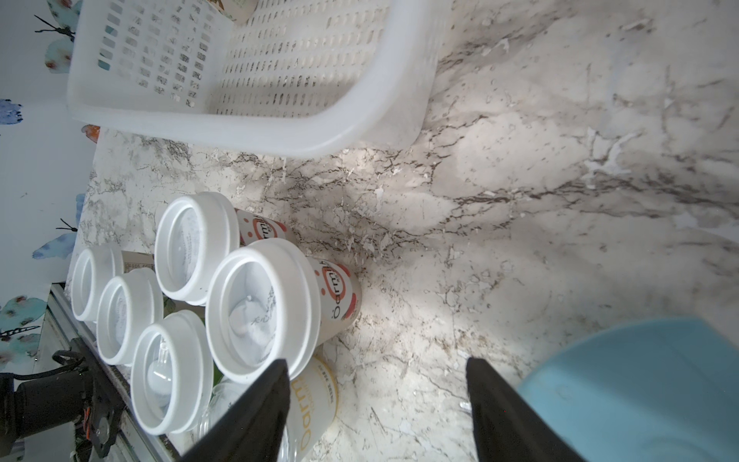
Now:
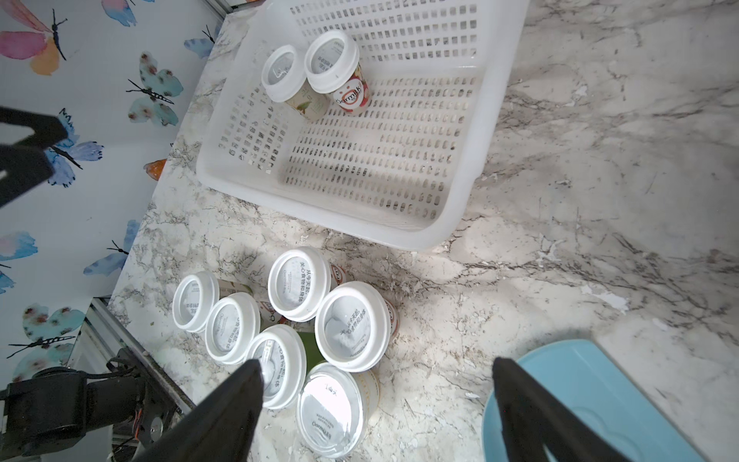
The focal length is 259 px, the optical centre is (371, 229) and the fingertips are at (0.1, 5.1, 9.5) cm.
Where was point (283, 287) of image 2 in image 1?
[183, 256]
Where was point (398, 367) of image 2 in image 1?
[361, 361]
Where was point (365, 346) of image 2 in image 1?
[272, 346]
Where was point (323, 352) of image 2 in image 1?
[215, 356]
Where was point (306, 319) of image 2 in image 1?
[207, 302]
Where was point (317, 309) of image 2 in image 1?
[211, 286]
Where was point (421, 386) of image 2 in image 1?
[394, 390]
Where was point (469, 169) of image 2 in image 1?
out of view
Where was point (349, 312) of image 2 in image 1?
[265, 287]
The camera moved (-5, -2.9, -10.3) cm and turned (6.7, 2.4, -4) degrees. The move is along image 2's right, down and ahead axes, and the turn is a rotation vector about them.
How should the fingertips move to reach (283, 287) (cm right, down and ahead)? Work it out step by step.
Match in image 1: (183, 256)
Lens distortion: small
With the camera's turn undone = (183, 256) rotated by (-6.7, -2.4, 4) degrees = (160, 274)
Shift in x = 160 - 283 = -123 px
Pixels from centre = 160 - 371 = -211 px
Depth = (focal length * move right - pixels from centre * move ahead) / shift = (259 * (-5) - (-211) * (-10.3)) / (-123) = (-1295 - 2173.3) / (-123) = -3468.3 / (-123) = 28.2 cm
Right of the camera ≈ -9.5 cm
Down from the camera ≈ 5.9 cm
Offset = (right, down, depth) - fingertips = (-9.5, 5.9, 28.2) - (0.1, 5.1, 9.5) = (-9.6, 0.8, 18.7) cm
Between the fingers? no
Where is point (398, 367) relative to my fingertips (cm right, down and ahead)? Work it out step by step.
Match in image 1: (361, 361)
Lens distortion: small
With the camera's turn undone = (361, 361) rotated by (-6.7, -2.4, 4) degrees = (338, 401)
Shift in x = 338 - 398 = -60 px
Pixels from centre = 338 - 371 = -33 px
Depth = (focal length * move right - pixels from centre * move ahead) / shift = (259 * (-5) - (-33) * (-10.3)) / (-60) = (-1295 - 339.9) / (-60) = -1634.9 / (-60) = 27.2 cm
Right of the camera ≈ 2.8 cm
Down from the camera ≈ 13.5 cm
Offset = (right, down, depth) - fingertips = (2.8, 13.5, 27.2) - (0.1, 5.1, 9.5) = (2.7, 8.4, 17.7) cm
Between the fingers? no
